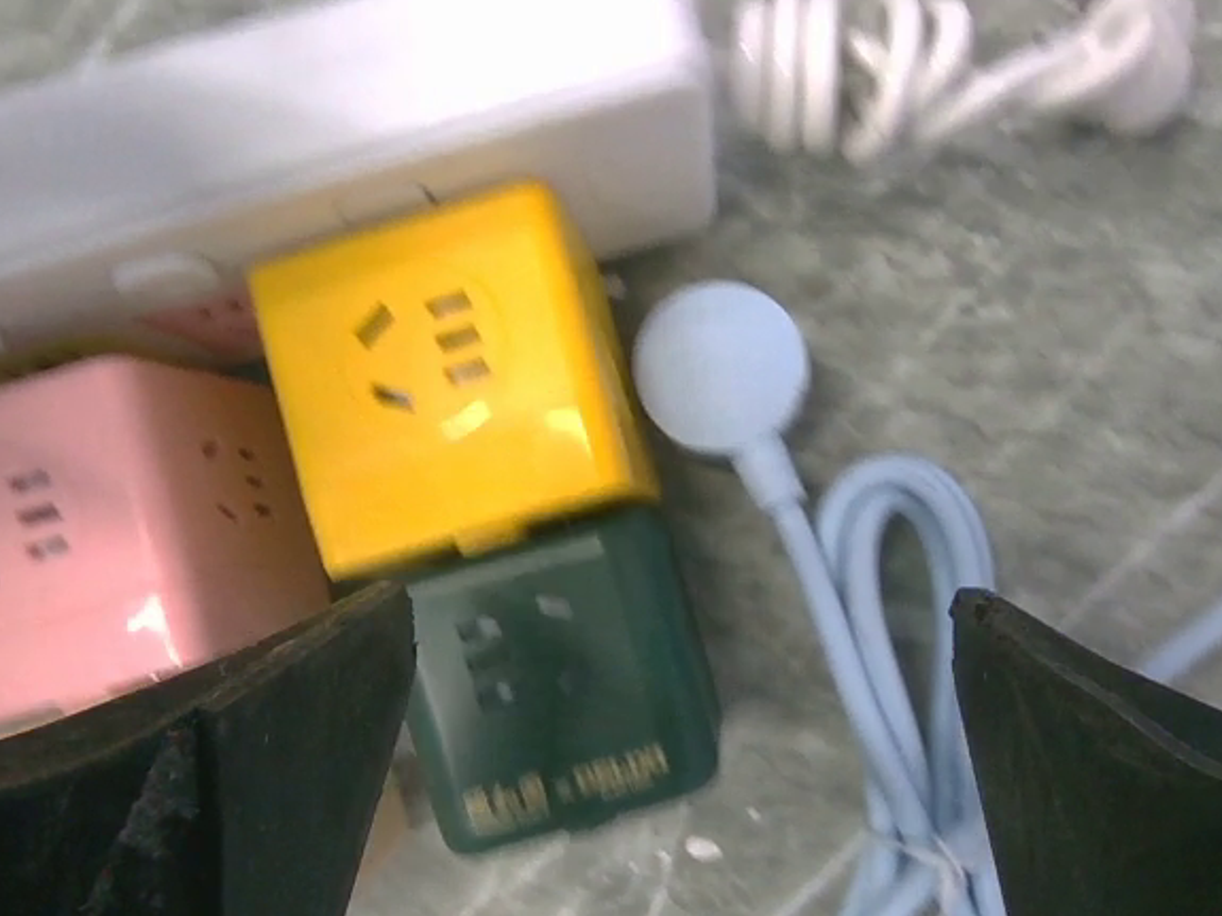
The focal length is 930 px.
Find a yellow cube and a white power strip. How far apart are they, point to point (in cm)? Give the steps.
Yellow cube: pixel (436, 330), depth: about 16.2 cm
White power strip: pixel (56, 217), depth: about 14.7 cm
Gap across the image: about 5.9 cm
Depth gap = 16.2 - 14.7 = 1.5 cm
Straight-line distance = sqrt(gap across the image^2 + depth gap^2) = sqrt(5.9^2 + 1.5^2) = 6.1 cm
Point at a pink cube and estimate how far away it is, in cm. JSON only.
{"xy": [79, 526], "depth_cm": 16.7}
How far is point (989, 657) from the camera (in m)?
0.13
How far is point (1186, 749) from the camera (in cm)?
8.2
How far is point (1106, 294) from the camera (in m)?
0.23
